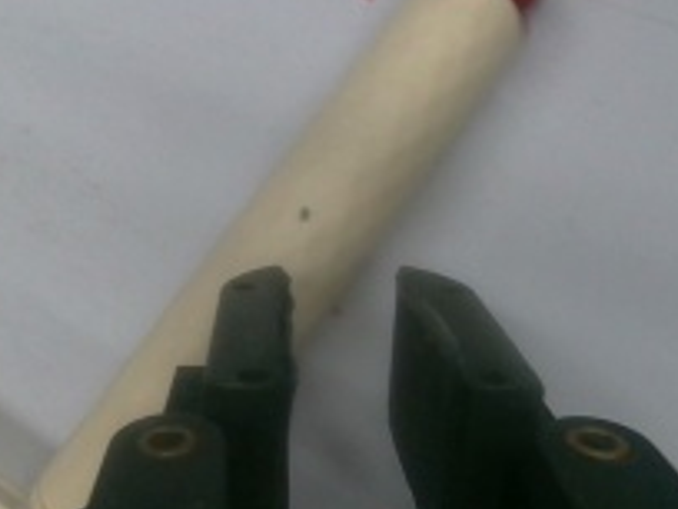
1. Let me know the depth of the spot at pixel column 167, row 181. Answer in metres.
Around 0.140 metres
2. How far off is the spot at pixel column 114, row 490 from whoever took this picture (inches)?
Around 2.4 inches
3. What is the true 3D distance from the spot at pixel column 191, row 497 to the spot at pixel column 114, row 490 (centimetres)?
Around 0.7 centimetres
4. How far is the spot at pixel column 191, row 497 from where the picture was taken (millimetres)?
Around 61 millimetres
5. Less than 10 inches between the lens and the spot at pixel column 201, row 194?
Yep
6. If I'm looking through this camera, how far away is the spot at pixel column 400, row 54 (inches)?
Around 5.6 inches
